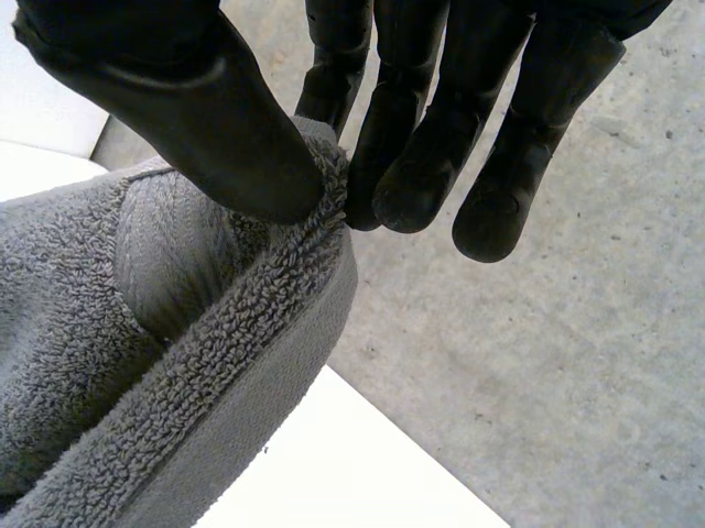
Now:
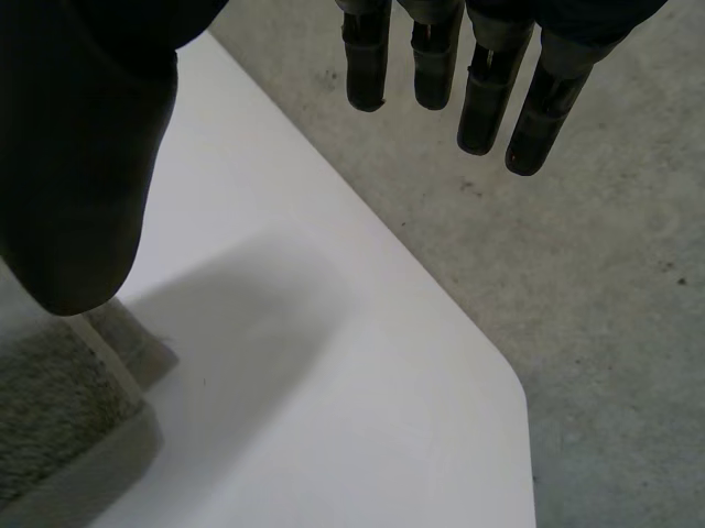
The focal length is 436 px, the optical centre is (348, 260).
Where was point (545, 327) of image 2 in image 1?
out of view
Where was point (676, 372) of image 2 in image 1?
out of view
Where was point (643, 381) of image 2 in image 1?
out of view
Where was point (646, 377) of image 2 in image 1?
out of view
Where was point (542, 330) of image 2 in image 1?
out of view
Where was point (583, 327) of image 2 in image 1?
out of view
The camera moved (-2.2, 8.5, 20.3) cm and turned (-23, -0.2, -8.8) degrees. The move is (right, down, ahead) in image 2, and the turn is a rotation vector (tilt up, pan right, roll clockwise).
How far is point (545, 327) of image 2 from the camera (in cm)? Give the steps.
In image 1: out of view, so can't triangulate
Depth ≈ 58.3 cm
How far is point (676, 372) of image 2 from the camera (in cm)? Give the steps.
In image 1: out of view, so can't triangulate
Depth ≈ 53.3 cm
